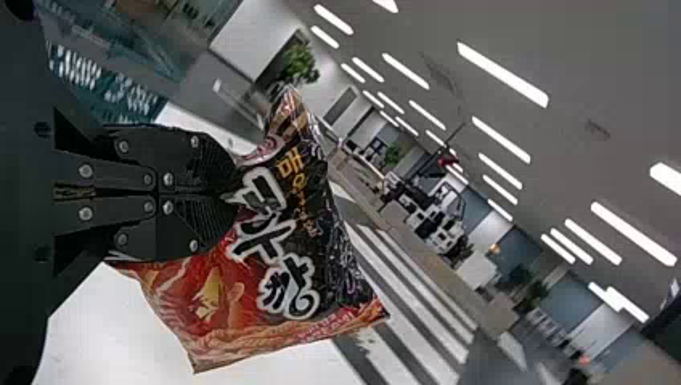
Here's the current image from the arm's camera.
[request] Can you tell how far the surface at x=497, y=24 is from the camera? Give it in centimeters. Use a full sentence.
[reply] The range from the camera to the surface at x=497, y=24 is 334.2 cm.
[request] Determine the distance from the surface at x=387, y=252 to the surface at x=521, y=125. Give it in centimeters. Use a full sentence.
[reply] The distance of the surface at x=387, y=252 from the surface at x=521, y=125 is about 271.2 cm.
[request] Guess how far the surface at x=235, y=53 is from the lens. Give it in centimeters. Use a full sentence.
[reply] The distance from the camera to the surface at x=235, y=53 is 999.7 cm.
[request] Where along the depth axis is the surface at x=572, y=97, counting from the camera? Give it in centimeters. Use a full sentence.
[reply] Relative to the camera, the surface at x=572, y=97 sits at a depth of 338.1 cm.
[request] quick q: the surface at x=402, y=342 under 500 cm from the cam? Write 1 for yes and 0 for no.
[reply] 1
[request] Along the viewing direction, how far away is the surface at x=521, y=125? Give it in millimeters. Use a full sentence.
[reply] Seen from the camera, the surface at x=521, y=125 lies at a depth of 5066 mm.
